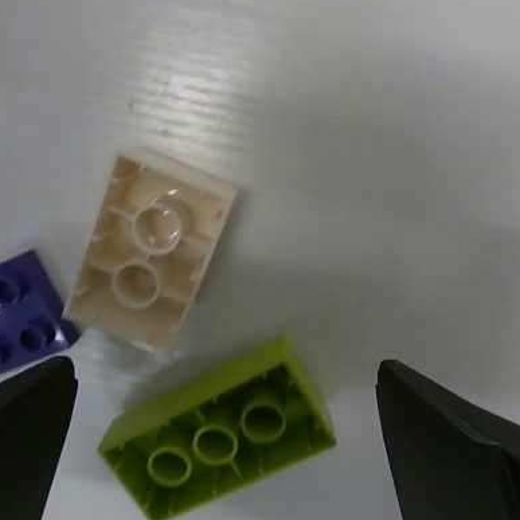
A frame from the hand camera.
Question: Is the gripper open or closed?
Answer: The gripper is open.

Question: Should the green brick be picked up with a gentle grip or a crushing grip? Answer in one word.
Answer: Gentle

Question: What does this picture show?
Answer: Three plastic toy building bricks, one lime green, one cream and one purple-blue, lie on a pale surface between two dark gripper fingers.

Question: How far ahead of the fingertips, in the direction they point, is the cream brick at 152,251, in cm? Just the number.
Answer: 1.7

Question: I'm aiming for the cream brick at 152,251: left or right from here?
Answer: left

